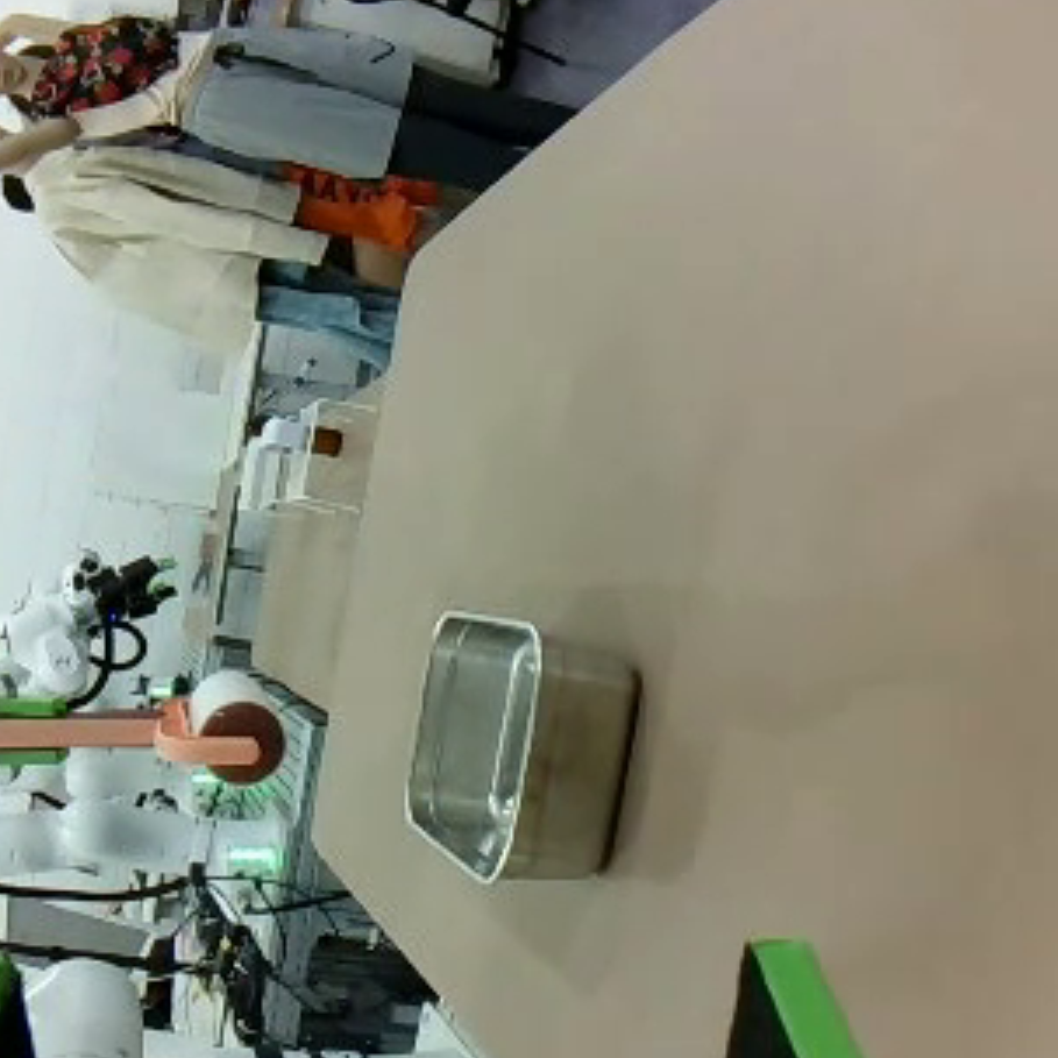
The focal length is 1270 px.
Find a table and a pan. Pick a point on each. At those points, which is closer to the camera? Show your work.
Table: at (961, 305), depth: about 39.2 cm
Pan: at (529, 748), depth: about 56.0 cm
Depths: 39.2 < 56.0
Answer: table
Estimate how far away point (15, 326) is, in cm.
422.0
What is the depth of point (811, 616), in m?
0.460
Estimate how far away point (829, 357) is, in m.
0.471
